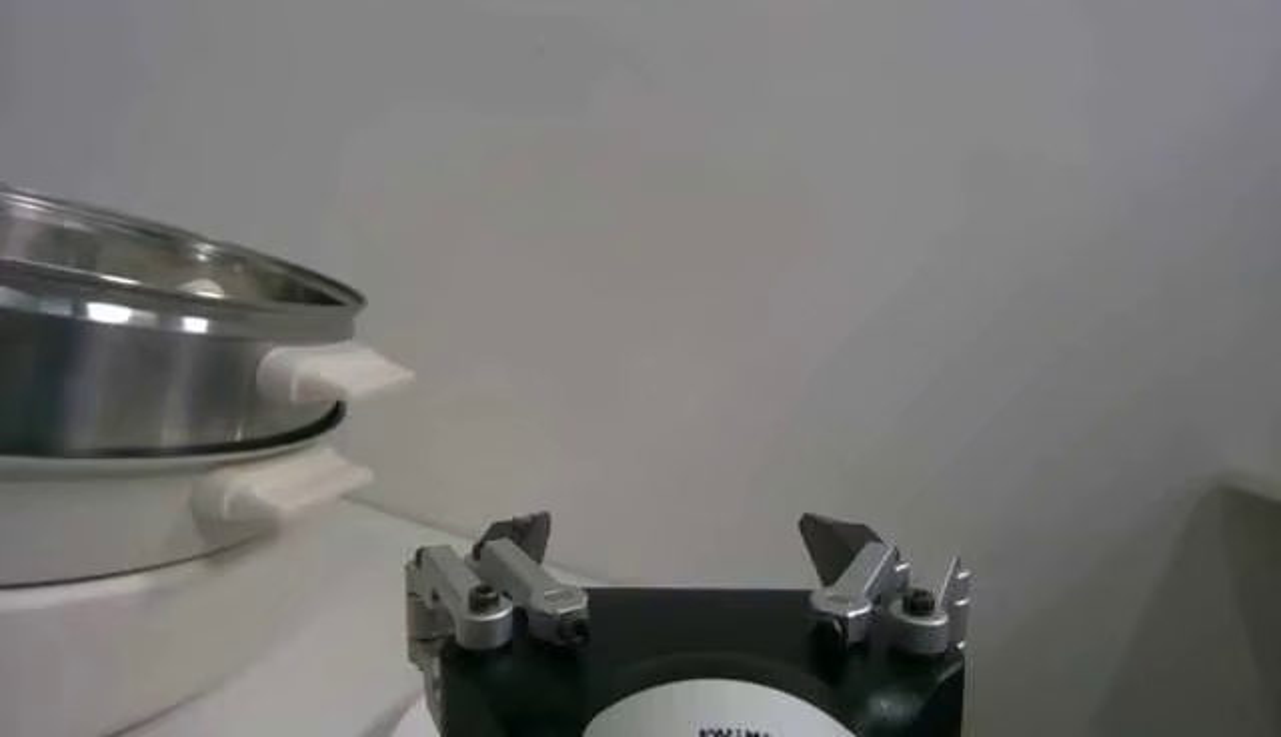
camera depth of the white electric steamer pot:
0.271 m.
